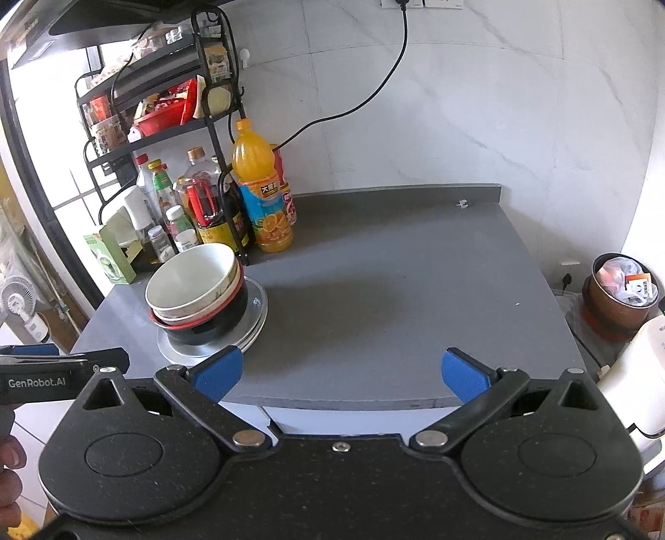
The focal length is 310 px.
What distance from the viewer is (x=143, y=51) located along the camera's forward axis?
1.365 feet

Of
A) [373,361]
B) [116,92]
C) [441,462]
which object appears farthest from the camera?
[116,92]

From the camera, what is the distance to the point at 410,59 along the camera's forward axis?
526 mm

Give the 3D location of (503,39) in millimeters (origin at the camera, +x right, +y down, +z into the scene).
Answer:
(349, -504, 455)

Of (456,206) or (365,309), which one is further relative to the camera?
(456,206)

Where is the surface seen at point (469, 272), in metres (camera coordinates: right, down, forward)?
(0.226, 0.000, 0.515)

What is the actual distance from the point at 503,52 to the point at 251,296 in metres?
0.718

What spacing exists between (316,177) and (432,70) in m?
0.374

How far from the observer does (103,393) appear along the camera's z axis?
0.064 meters

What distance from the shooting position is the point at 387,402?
1.164 ft

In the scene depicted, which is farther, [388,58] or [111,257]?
[111,257]

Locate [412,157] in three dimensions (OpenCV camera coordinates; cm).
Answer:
(16.4, -26.6, 66.8)

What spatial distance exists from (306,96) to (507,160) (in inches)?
19.32

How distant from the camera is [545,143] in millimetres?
583

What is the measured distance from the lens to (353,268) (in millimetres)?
573

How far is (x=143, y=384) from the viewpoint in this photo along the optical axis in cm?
7.4

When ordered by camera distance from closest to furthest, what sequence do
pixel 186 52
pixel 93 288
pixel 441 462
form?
pixel 441 462, pixel 186 52, pixel 93 288

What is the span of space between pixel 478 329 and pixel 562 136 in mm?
563

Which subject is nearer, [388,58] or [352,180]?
[388,58]

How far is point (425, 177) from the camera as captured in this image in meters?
0.693

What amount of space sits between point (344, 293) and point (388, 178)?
33.5cm

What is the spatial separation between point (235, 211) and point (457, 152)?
20.11 inches

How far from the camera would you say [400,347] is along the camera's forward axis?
417mm
